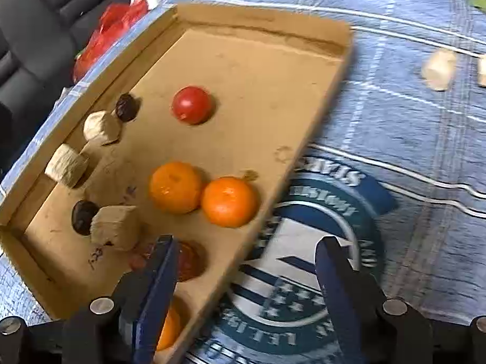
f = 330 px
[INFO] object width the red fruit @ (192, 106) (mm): 33
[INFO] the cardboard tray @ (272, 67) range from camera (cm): 28.6
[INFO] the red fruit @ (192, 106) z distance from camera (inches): 9.9
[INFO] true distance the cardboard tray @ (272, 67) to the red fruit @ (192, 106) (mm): 85
